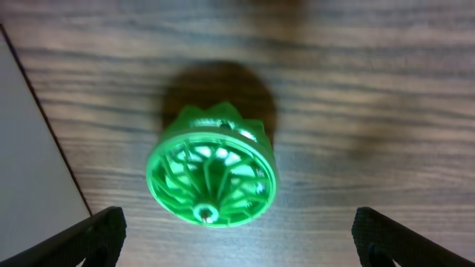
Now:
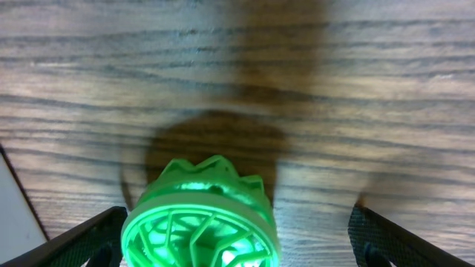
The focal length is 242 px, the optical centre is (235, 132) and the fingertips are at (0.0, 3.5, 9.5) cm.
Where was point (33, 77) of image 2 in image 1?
[64, 31]
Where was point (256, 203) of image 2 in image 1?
[258, 139]
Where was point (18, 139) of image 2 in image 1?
[52, 90]
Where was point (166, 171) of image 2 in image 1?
[180, 116]
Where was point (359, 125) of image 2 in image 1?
[347, 73]
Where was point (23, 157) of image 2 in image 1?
[55, 108]
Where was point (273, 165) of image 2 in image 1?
[273, 111]
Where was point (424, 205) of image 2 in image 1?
[405, 146]
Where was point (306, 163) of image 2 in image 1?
[301, 109]
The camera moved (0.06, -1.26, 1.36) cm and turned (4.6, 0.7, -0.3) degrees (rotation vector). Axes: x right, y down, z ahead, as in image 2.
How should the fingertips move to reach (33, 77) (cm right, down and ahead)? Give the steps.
Same point in image 1: (64, 31)
Lens distortion: small
With the camera's turn undone = (64, 31) rotated by (-4.6, -0.7, 0.3) degrees = (65, 51)
Shift in x = 65 - 33 = 32 px
Pixels from centre = 65 - 235 = -170 px
Depth = (focal length * move right - pixels from centre * move ahead) / shift = (242 * 0.06 - (-170) * 1.36) / 32 = (14.52 - (-231.2)) / 32 = 245.72 / 32 = 7.7 cm
Right of the camera = (x - centre x) * depth / focal length = (33 - 235) * 7.7 / 242 = -6.4 cm
Down from the camera = (y - centre y) * depth / focal length = (77 - 132) * 7.7 / 242 = -1.8 cm
Offset = (right, down, depth) - fingertips = (-6.4, -1.8, 7.7) - (0.0, 3.5, 9.5) = (-6.4, -5.3, -1.8) cm
Would the fingertips close on that exact spot? no
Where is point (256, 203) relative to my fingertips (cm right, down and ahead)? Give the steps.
Same point in image 1: (258, 139)
Lens distortion: small
With the camera's turn undone = (258, 139) rotated by (-4.6, -0.7, 0.3) degrees = (255, 159)
Shift in y = 159 - 203 = -44 px
Pixels from centre = 159 - 132 = 27 px
Depth = (focal length * move down - pixels from centre * move ahead) / shift = (242 * (-1.26) - 27 * 1.36) / (-44) = (-304.92 - 36.72) / (-44) = -341.64 / (-44) = 7.8 cm
Right of the camera = (x - centre x) * depth / focal length = (256 - 235) * 7.8 / 242 = 0.7 cm
Down from the camera = (y - centre y) * depth / focal length = (203 - 132) * 7.8 / 242 = 2.3 cm
Offset = (right, down, depth) - fingertips = (0.7, 2.3, 7.8) - (0.0, 3.5, 9.5) = (0.7, -1.2, -1.7) cm
Would the fingertips close on that exact spot? maybe
